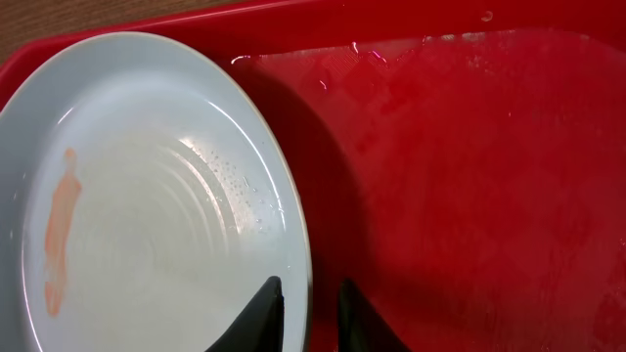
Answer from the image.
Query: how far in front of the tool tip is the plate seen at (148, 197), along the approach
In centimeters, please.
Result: 4.7 cm
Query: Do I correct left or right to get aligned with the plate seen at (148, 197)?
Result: Left
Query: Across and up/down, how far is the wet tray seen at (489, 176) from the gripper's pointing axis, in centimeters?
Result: 5.6 cm to the right / 3.0 cm up
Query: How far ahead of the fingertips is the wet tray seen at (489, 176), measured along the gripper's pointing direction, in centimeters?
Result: 1.7 cm
